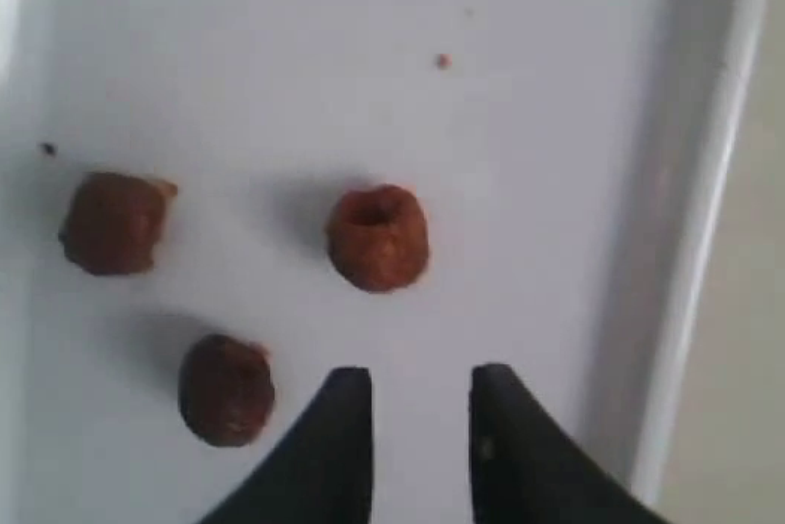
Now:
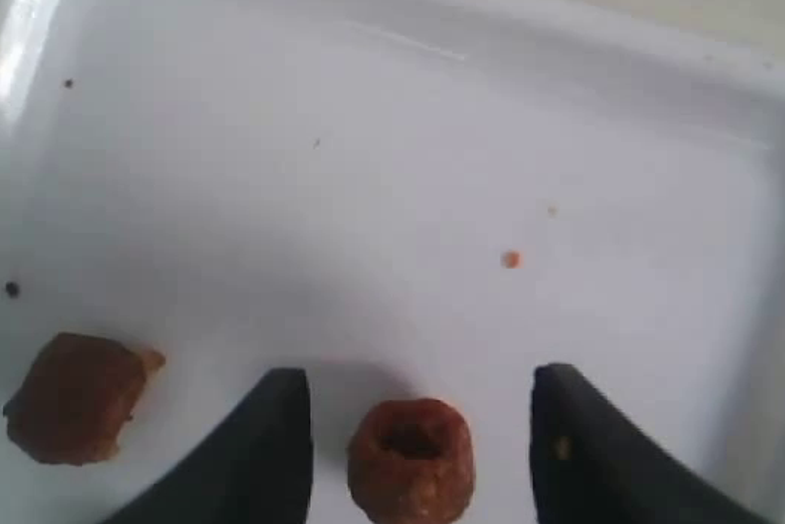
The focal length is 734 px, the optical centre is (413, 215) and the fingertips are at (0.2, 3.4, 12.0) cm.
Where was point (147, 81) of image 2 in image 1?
out of view
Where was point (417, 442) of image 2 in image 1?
[378, 217]
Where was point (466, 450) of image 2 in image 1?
[417, 217]
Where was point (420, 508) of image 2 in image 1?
[383, 263]
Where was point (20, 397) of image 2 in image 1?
[67, 224]
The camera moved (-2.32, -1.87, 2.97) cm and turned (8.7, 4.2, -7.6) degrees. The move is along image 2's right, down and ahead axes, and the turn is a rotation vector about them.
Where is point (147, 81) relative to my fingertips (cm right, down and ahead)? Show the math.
In image 1: out of view, so can't triangulate
Depth ≈ 16.5 cm
Right of the camera = (x - centre x) × depth / focal length = (147 - 413) × 16.5 / 734 = -6.0 cm
Down from the camera = (y - centre y) × depth / focal length = (81 - 215) × 16.5 / 734 = -3.0 cm
From the fingertips = (right, down, depth) - fingertips = (-6.0, -3.0, 16.5) - (0.2, 3.4, 12.0) = (-6.2, -6.4, 4.5) cm
Between the fingers? no
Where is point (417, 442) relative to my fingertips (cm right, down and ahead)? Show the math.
In image 1: (378, 217)
Lens distortion: small
Corrected for the turn = (378, 217) rotated by (-8.7, -4.2, 7.6) degrees = (316, 321)
Parallax in y = 321 - 442 = -121 px
Pixels from centre = 321 - 215 = 106 px
Depth = (focal length × move down - pixels from centre × move ahead) / parallax = (734 × (-1.87) - 106 × 2.97) / (-121) = (-1372.58 - 314.82) / (-121) = -1687.4 / (-121) = 13.9 cm
Right of the camera = (x - centre x) × depth / focal length = (417 - 413) × 13.9 / 734 = 0.1 cm
Down from the camera = (y - centre y) × depth / focal length = (442 - 215) × 13.9 / 734 = 4.3 cm
From the fingertips = (right, down, depth) - fingertips = (0.1, 4.3, 13.9) - (0.2, 3.4, 12.0) = (-0.1, 0.9, 1.9) cm
Between the fingers? maybe
